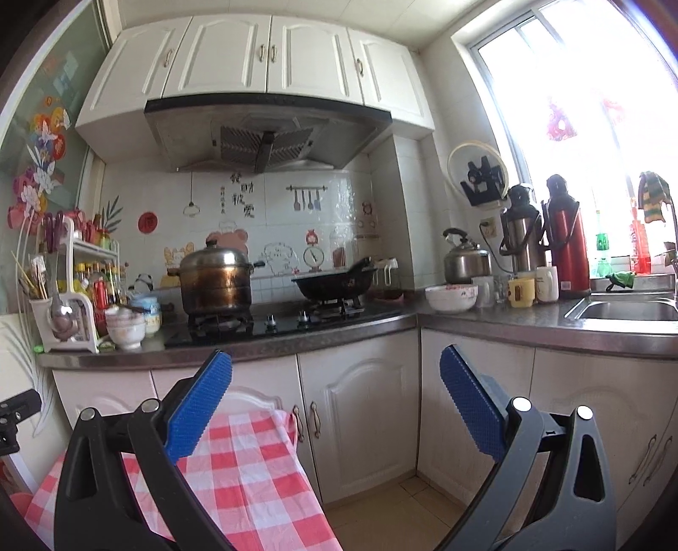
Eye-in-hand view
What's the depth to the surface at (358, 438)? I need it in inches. About 28.8 inches from the camera.
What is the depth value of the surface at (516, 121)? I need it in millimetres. Its depth is about 891 millimetres.
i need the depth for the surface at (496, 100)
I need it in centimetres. The depth is 93.1 centimetres.
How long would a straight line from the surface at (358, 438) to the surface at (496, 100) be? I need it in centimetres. Roughly 165.9 centimetres in a straight line.
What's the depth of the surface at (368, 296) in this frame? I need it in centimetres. It's 125.1 centimetres away.
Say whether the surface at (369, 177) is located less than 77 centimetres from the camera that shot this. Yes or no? No
